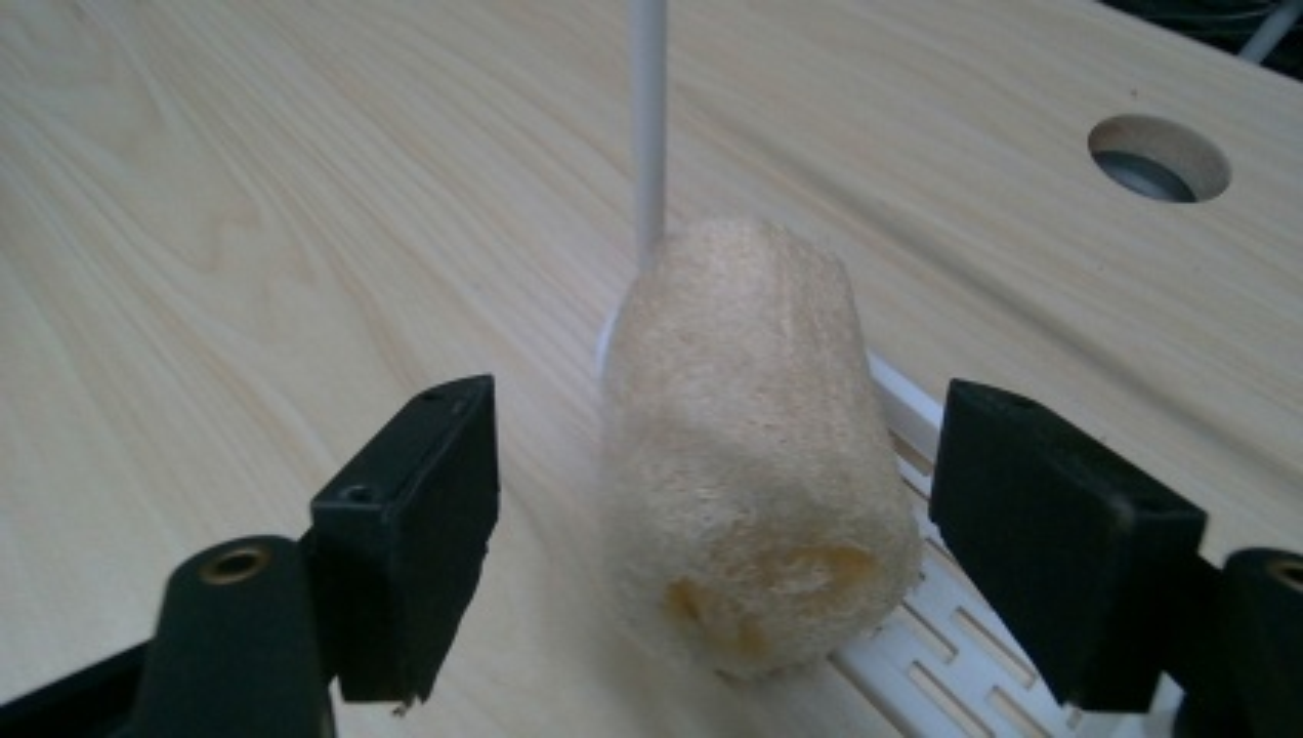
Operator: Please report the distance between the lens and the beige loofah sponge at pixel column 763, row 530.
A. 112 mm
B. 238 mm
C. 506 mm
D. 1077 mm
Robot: A.
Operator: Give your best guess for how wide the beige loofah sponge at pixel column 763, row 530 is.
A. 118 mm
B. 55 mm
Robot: B.
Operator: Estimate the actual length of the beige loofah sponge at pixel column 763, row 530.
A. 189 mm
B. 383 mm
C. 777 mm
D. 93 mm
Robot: D.
